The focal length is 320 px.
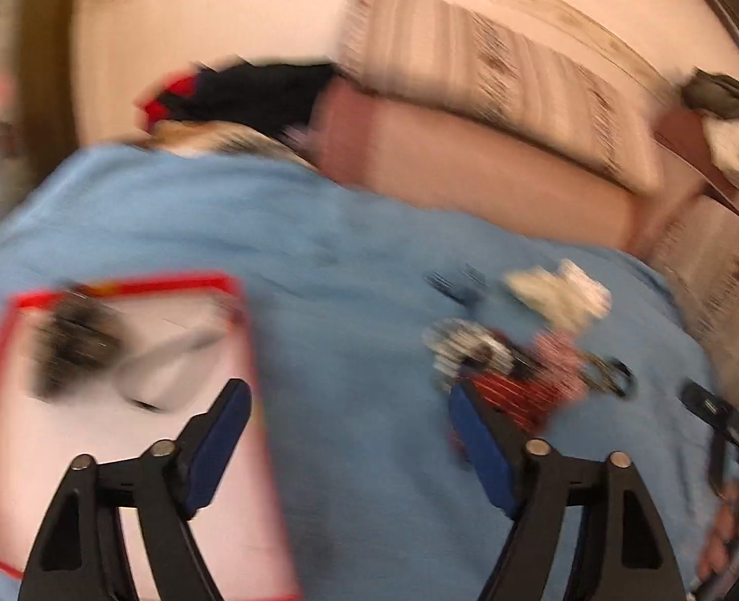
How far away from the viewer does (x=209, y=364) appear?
0.223 meters

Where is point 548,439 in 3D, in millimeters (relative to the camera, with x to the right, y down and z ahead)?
(172, 131, 242)

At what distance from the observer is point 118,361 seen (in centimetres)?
19.4

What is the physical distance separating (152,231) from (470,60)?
549mm

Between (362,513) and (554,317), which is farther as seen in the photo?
(554,317)

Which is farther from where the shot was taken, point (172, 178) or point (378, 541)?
point (172, 178)

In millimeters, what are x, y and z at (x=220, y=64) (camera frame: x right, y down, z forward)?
(-334, -547, 513)

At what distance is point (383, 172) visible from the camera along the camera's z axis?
51.5cm

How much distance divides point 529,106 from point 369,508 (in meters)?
0.587

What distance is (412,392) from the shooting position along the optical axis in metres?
0.255

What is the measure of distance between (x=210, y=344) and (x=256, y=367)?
0.046 meters

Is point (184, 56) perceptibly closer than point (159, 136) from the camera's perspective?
No

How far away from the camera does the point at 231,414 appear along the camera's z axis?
0.087m

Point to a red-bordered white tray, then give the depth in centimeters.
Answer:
[230, 529], 14.4 centimeters

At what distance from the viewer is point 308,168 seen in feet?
1.665

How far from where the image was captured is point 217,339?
242 mm

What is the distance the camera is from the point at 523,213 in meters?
0.546

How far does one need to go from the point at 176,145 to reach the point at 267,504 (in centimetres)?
59.7
